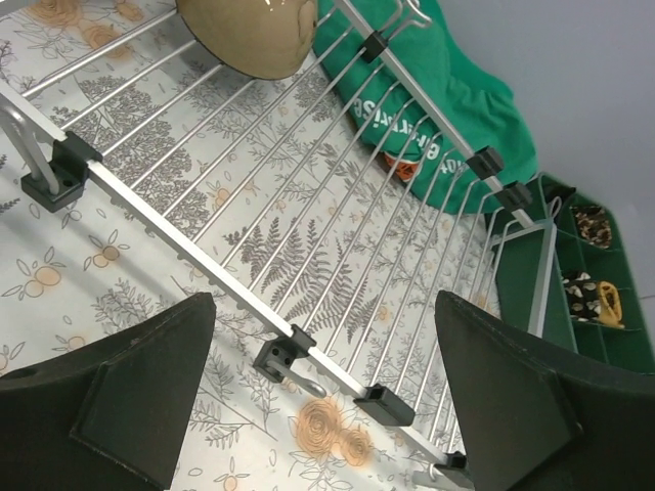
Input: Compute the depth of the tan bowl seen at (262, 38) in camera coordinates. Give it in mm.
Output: 281
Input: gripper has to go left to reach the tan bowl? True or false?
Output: true
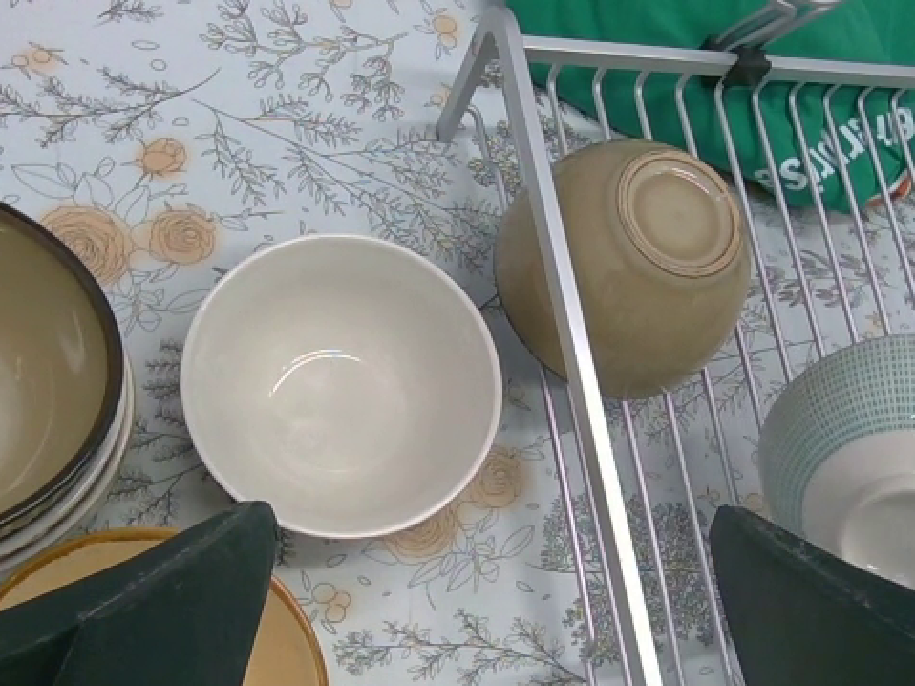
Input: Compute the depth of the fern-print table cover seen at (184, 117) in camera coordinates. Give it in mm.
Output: 342
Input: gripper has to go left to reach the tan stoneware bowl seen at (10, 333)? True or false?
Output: true
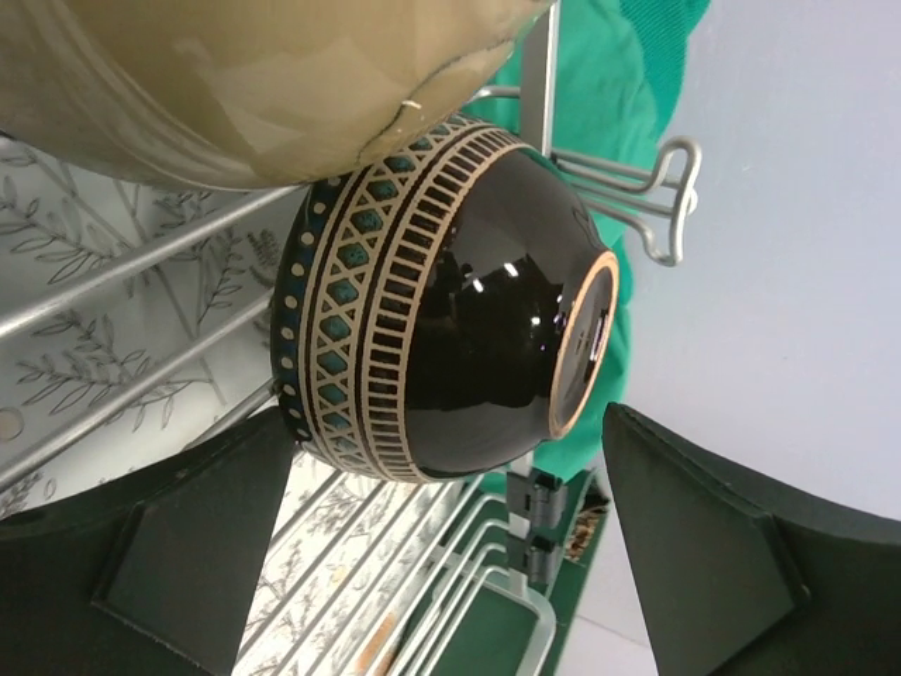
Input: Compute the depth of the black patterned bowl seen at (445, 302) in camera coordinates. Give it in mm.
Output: 116
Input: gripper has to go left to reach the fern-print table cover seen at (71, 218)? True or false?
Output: true
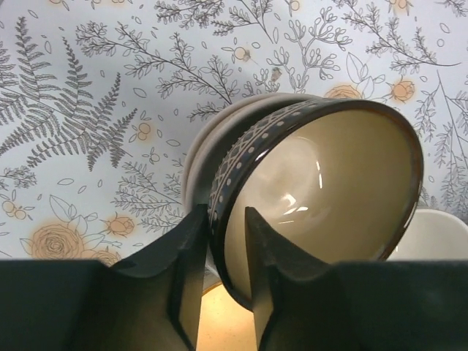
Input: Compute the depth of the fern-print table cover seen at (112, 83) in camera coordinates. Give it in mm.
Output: 213
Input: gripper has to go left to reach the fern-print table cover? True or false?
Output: true
